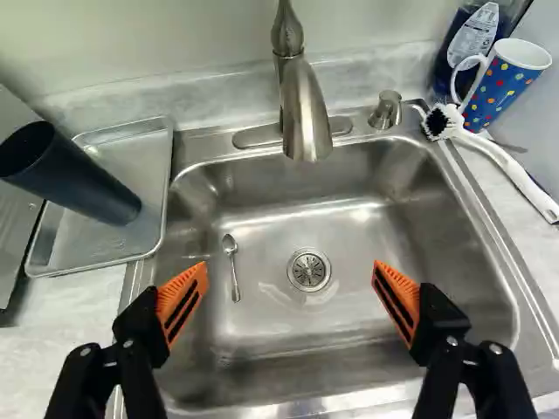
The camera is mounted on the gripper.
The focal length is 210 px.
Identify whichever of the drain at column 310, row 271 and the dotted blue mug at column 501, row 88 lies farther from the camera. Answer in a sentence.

I'd go with the drain.

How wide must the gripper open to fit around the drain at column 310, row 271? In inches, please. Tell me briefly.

4.3 in or so.

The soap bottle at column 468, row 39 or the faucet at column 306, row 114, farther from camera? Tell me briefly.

The soap bottle.

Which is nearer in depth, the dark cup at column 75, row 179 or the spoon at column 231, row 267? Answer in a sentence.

The closer one is the dark cup.

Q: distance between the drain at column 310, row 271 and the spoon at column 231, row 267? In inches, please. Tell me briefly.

8.1 in or so.

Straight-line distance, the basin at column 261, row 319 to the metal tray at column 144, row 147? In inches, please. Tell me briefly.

Approximately 18.5 in.

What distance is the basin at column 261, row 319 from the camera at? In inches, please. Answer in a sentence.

It's roughly 19.4 in from the lens.

